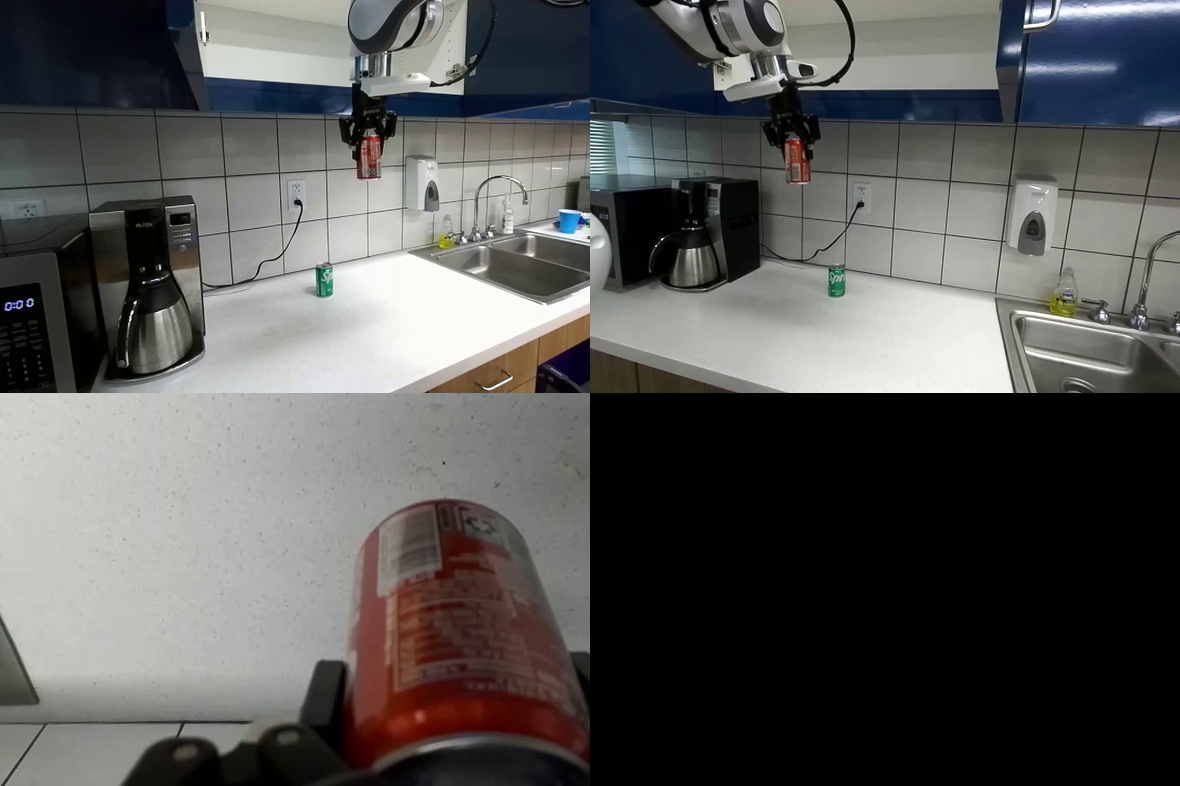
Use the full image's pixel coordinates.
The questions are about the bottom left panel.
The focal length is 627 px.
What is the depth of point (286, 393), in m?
0.579
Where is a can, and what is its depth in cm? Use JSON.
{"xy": [454, 612], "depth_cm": 14.3}
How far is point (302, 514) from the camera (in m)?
0.648
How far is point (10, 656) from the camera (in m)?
0.810
